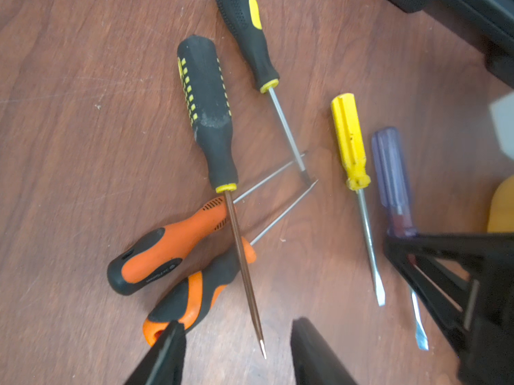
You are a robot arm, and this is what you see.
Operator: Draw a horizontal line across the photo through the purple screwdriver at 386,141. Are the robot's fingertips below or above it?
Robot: below
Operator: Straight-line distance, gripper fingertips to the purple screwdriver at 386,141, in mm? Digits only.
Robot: 166
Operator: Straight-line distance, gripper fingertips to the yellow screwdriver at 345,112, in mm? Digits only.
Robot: 152
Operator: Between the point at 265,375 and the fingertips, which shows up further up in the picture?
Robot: the fingertips
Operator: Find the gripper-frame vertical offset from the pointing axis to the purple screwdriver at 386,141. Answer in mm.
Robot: 43 up
